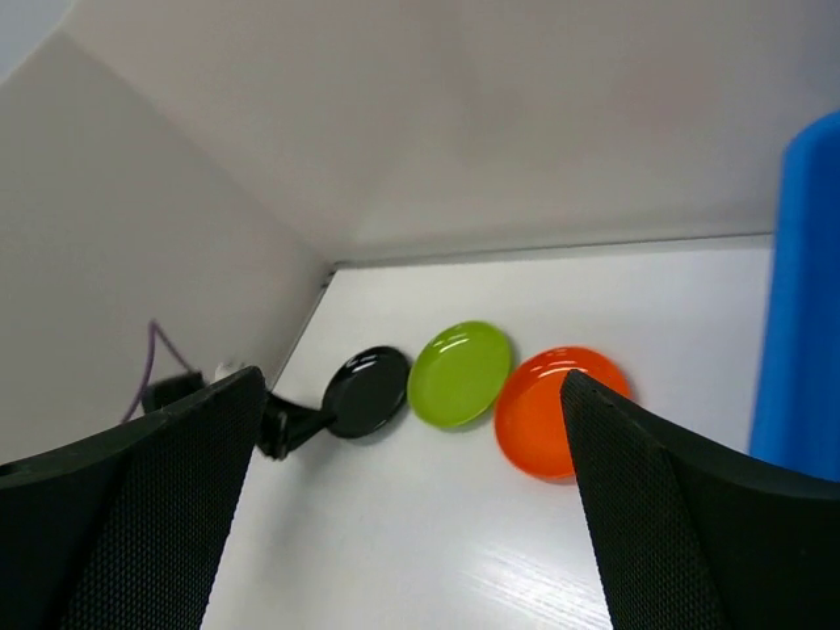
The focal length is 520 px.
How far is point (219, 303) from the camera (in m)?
0.890
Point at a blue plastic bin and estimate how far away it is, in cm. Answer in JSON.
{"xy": [797, 403], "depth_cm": 32.0}
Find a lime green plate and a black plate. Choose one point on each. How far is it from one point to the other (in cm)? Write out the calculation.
Lime green plate: pixel (460, 373), depth: about 66.3 cm
Black plate: pixel (365, 393), depth: about 74.3 cm
Difference across the image: about 13.7 cm
Depth difference = 74.3 - 66.3 = 8.0 cm
Straight-line distance = sqrt(difference across the image^2 + depth difference^2) = sqrt(13.7^2 + 8.0^2) = 15.9 cm
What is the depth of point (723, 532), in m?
0.065
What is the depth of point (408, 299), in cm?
81.9
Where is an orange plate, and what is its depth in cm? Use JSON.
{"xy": [532, 440], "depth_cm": 55.2}
